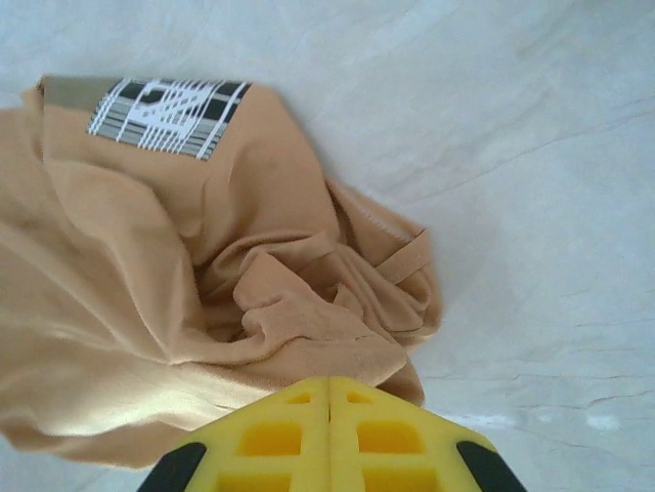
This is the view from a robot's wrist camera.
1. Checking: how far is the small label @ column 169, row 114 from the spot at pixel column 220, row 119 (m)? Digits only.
0.033
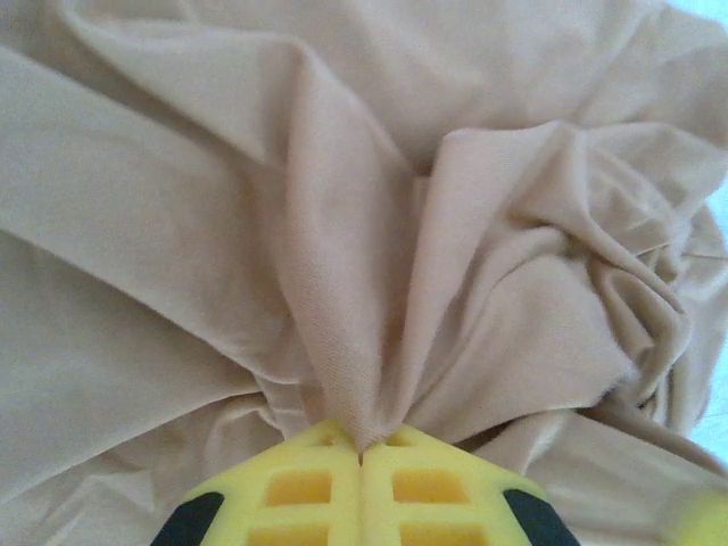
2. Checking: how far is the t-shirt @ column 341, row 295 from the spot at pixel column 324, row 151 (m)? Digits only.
0.042
